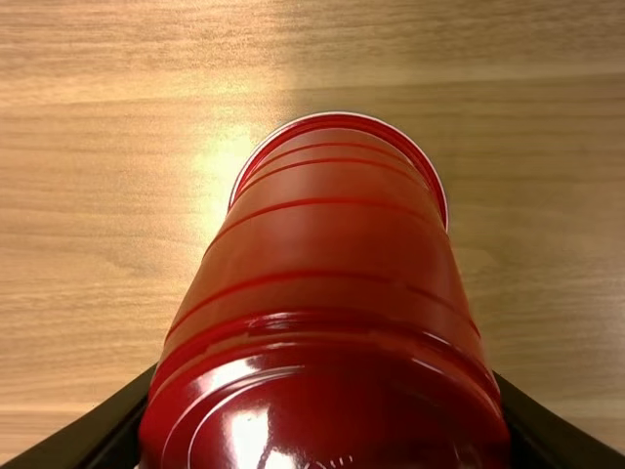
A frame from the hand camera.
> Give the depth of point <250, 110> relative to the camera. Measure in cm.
14.9 cm.
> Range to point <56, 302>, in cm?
18.6 cm.
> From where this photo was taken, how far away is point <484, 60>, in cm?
13.9 cm.
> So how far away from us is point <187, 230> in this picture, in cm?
16.9 cm.
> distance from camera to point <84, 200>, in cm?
16.5 cm.
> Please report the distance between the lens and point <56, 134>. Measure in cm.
15.5 cm.
